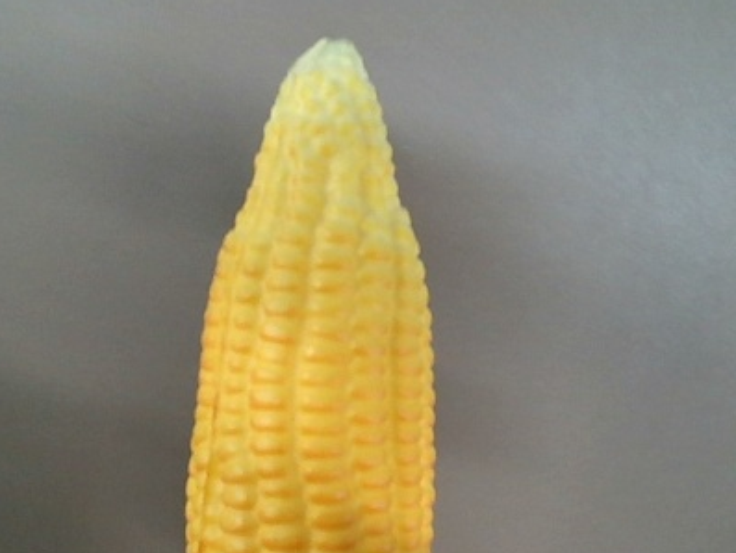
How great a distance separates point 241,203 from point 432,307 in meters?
0.080

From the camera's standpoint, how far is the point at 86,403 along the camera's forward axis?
291mm

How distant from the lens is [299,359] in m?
0.116

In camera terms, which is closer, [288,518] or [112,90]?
[288,518]

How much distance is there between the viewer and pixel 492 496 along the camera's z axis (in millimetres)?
267

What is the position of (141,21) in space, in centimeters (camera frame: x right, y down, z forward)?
(-8.2, -9.1, 26.5)

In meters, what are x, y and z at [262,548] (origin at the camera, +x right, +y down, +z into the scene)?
(-0.017, 0.044, 0.113)

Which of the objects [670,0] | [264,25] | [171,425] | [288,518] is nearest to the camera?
[288,518]

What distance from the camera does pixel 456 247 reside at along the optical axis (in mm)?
257

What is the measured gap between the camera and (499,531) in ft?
0.879

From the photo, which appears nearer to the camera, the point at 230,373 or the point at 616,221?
the point at 230,373

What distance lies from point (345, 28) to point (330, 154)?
0.146 meters

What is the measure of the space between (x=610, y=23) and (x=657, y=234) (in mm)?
70

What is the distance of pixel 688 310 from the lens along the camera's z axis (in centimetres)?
24.7

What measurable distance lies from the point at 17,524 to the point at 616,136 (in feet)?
0.952

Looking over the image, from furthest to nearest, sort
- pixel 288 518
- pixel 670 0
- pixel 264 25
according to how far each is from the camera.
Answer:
pixel 264 25 > pixel 670 0 > pixel 288 518

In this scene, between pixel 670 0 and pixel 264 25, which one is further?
pixel 264 25

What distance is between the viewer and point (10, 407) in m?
0.297

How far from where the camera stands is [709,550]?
0.257 m

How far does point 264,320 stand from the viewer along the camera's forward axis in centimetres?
11.6

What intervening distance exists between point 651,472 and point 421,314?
0.174 m

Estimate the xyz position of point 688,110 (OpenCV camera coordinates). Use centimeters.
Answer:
(10.4, -5.4, 23.9)

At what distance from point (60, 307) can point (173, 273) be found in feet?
0.170
